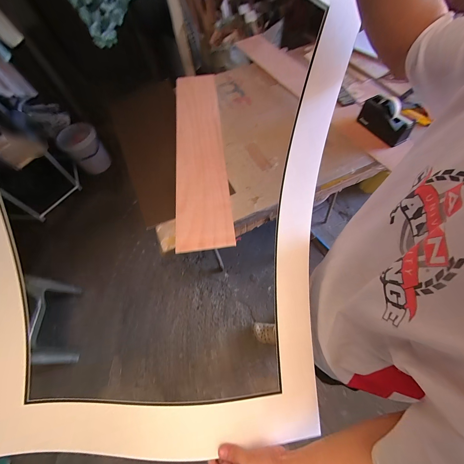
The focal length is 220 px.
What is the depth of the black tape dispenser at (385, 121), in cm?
88.2
